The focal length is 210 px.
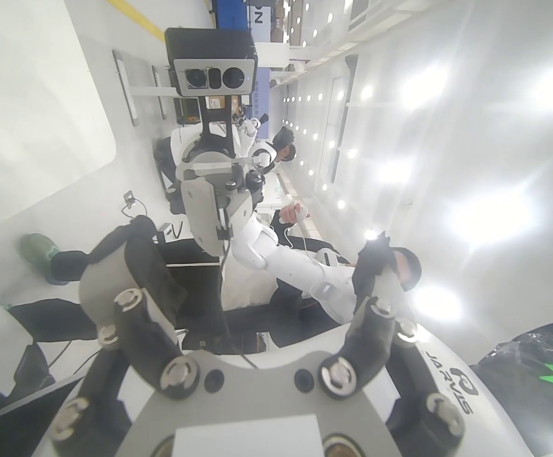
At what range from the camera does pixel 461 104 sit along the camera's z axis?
11.622ft

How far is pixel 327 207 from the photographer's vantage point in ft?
21.015

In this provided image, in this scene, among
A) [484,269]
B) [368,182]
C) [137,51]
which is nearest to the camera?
[137,51]

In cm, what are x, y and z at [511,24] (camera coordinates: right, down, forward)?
(314.8, -274.4, 306.3)

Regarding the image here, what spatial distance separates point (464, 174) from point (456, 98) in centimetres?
126.4

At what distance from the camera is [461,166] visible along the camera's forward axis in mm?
3511

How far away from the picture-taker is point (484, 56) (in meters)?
3.310

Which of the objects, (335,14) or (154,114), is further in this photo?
(335,14)

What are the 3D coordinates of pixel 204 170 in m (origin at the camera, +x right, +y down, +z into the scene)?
(-0.068, -0.053, 0.191)

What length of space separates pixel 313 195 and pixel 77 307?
6.726m

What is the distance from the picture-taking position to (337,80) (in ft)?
19.261

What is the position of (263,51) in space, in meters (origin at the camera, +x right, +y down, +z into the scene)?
(-0.347, -4.227, 5.076)

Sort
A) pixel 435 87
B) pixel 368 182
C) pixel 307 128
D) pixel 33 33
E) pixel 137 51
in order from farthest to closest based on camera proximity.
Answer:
pixel 307 128 → pixel 368 182 → pixel 435 87 → pixel 137 51 → pixel 33 33

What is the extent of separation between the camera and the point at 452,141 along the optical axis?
11.924 feet

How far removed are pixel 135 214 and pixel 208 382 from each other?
210.5cm

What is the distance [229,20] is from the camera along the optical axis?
14.142 feet

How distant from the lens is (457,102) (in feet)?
11.759

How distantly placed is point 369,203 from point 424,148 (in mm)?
1452

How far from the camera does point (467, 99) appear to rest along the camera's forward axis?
3.474m

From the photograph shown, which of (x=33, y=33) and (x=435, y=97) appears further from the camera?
(x=435, y=97)

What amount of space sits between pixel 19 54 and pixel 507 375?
0.916m

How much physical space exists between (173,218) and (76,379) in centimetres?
249.6

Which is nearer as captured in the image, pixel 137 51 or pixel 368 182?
pixel 137 51
